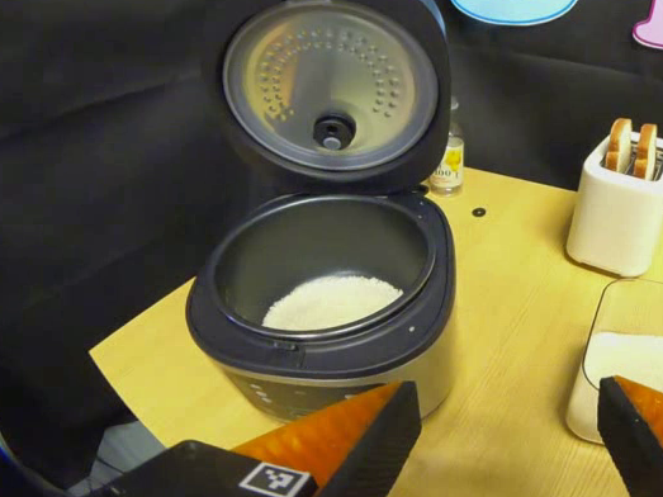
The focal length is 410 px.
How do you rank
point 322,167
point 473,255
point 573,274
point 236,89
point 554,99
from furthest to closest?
1. point 554,99
2. point 473,255
3. point 573,274
4. point 322,167
5. point 236,89

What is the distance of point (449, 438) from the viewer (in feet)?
1.086

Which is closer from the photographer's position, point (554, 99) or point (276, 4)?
point (276, 4)

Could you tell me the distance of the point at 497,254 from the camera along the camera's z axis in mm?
537

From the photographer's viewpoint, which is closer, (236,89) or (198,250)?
(236,89)

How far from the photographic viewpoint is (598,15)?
481mm

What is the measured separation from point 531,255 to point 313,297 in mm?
312

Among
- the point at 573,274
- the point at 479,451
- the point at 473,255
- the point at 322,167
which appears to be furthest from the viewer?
the point at 473,255

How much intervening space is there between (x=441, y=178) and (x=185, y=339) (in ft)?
1.653

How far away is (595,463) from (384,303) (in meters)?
0.274

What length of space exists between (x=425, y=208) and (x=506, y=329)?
0.609 ft

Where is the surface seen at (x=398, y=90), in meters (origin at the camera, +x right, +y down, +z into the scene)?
(0.051, -0.155, 0.327)

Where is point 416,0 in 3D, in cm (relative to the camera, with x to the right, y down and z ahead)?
(4.3, -19.9, 23.8)

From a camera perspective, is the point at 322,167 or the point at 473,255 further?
the point at 473,255

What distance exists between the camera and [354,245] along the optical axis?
1.445 feet

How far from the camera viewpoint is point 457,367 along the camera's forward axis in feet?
1.235

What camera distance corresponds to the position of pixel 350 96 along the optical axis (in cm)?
35.0

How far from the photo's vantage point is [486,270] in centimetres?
51.5

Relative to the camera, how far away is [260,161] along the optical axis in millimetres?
421

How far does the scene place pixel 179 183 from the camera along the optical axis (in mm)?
942

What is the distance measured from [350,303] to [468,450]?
202 mm

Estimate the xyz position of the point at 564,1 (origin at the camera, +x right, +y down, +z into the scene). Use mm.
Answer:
(366, -504, 505)

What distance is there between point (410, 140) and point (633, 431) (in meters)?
0.333
